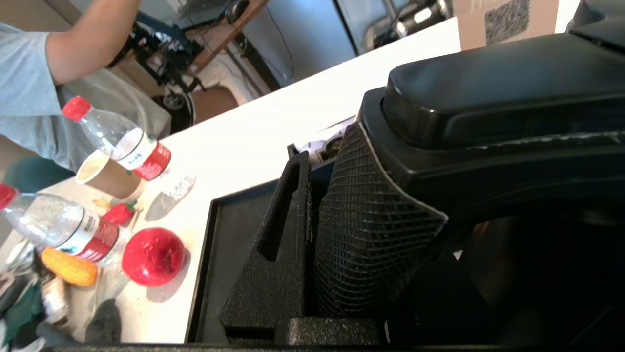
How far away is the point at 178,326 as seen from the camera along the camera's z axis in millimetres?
409

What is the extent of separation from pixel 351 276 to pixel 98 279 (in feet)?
1.985

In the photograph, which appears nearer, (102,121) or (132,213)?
(102,121)

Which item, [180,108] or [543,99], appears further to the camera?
[180,108]

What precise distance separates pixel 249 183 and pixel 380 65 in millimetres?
277

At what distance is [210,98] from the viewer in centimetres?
128.5

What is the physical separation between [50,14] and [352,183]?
3384 millimetres

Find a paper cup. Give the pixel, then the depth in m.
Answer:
[105, 173], 0.558 m

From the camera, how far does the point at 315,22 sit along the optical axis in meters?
1.657

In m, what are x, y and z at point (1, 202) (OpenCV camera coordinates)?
(-0.366, 0.027, 0.370)

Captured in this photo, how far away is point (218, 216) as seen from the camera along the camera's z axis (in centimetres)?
48.1

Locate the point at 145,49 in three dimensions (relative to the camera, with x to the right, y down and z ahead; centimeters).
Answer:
(-61.5, -48.1, 115.7)

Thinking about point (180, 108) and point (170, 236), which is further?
point (180, 108)

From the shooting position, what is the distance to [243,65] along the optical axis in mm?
1415

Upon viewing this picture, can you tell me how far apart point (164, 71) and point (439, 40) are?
944mm

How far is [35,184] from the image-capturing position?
109.1 centimetres

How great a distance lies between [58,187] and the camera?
81.9 centimetres

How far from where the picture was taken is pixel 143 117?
1.037 metres

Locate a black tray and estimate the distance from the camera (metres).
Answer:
(234,234), 0.448 metres
